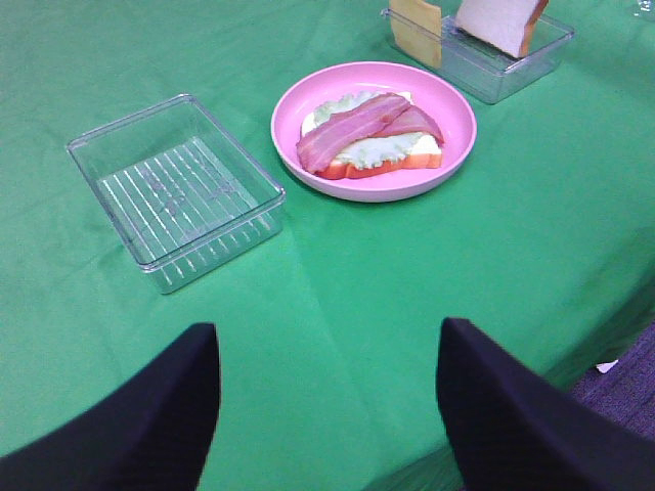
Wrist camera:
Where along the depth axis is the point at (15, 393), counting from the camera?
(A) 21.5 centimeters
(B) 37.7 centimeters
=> (B)
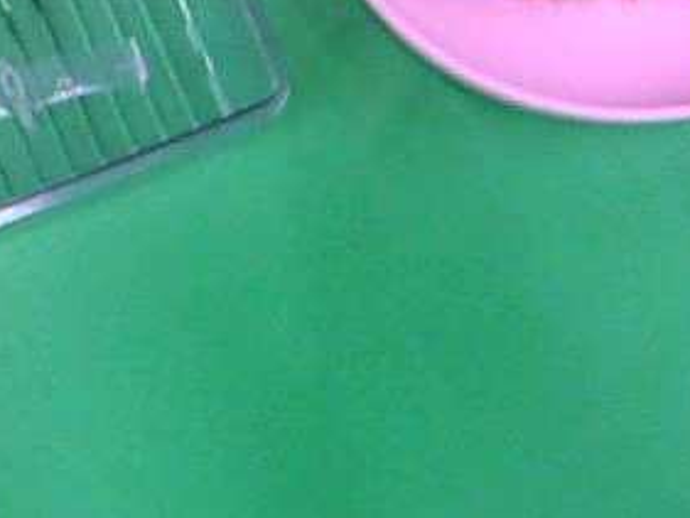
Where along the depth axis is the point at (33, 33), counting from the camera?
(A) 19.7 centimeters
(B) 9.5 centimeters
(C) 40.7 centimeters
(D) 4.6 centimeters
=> (C)
